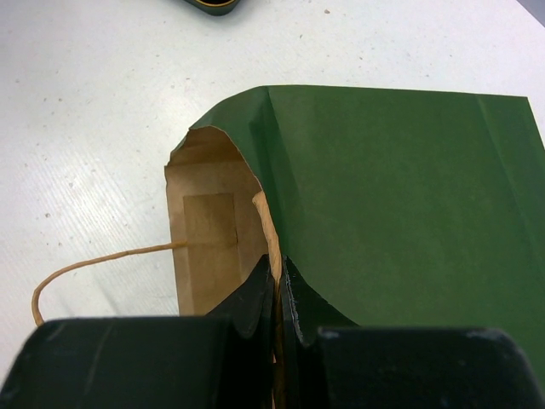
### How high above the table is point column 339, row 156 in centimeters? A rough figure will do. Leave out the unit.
15

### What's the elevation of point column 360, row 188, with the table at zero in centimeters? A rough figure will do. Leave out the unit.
15

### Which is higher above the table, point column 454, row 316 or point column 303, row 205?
point column 303, row 205

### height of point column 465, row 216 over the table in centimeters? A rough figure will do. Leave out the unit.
13

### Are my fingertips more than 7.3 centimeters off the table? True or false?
True

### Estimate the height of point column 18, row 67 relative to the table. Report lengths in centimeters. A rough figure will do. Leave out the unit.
0

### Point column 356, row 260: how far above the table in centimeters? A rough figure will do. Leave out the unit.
15

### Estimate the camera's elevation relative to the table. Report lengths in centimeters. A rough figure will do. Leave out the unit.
33

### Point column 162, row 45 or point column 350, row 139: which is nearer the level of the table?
point column 162, row 45

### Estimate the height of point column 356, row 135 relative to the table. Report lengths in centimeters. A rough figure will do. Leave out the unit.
15

